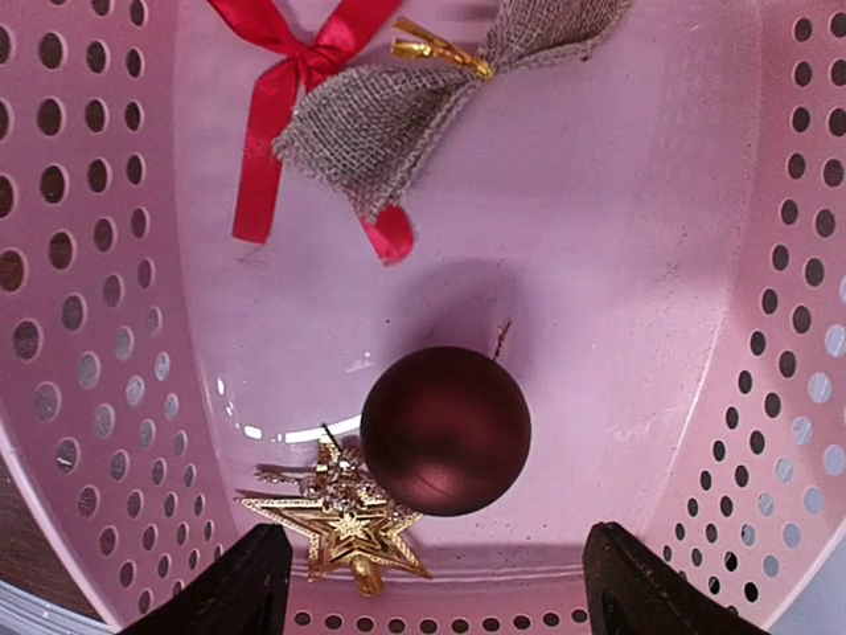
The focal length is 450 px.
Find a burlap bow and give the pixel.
(397, 113)
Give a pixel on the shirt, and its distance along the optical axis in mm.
I can't spot any shirt.
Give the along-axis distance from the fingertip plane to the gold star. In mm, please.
Around 55 mm to go.
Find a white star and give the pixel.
This image doesn't seem to have a white star in it.
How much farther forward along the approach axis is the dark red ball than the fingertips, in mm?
25 mm from the fingertips.
